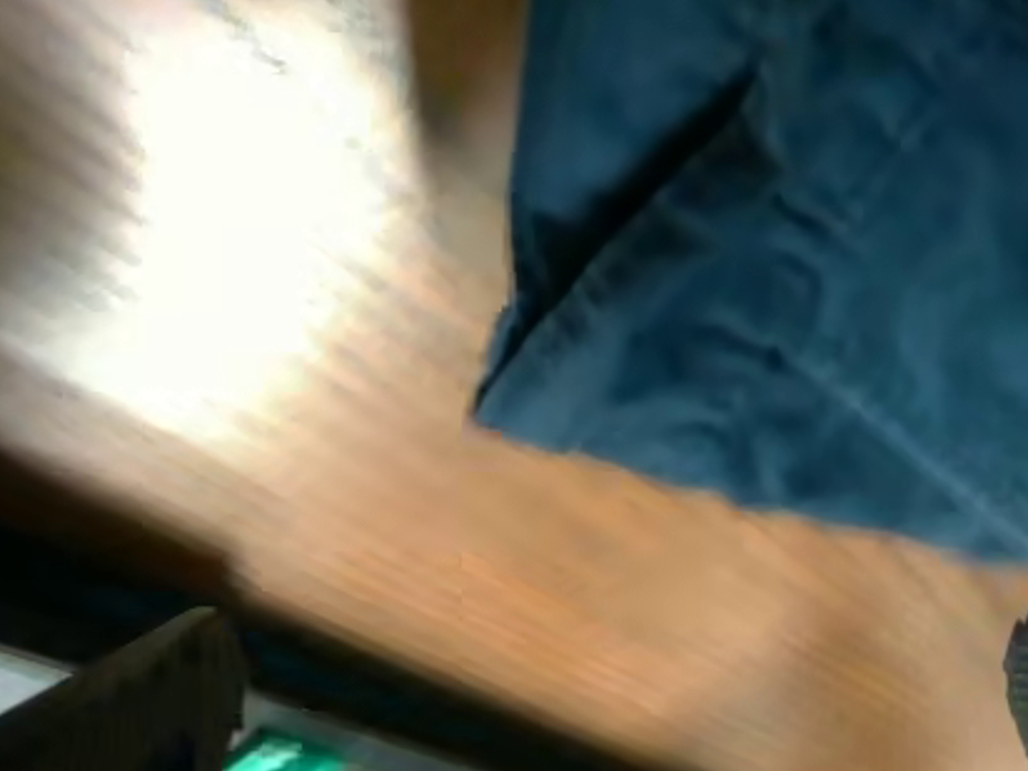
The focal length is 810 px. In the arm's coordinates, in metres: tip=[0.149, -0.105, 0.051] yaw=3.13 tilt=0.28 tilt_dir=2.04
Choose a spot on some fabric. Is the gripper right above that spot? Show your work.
Fabric: pixel (966, 173)
Where the gripper would land: (577, 331)
Error right in the image ≈ 0.067 m
Error up in the image ≈ 0.026 m
Image right, in the arm's axes = (cos(yaw), sin(yaw)) = (cos(3.13), sin(3.13)) = (-1.000, 0.012)
Image up, in the arm's axes = (-sin(yaw), cos(yaw)) = (-0.012, -1.000)
Move = error right * image right + error up * image up = 0.067 * (-1.000, 0.012) + 0.026 * (-0.012, -1.000) = (-0.067, -0.025) m
New position = tip + move = (0.149, -0.105) + (-0.067, -0.025) = (0.082, -0.130) m
Length of the move = sqrt((-0.067)^2 + (-0.025)^2) = 0.072 m
Lined up (within 0.02 m)? 0.072 >= 0.02, so no
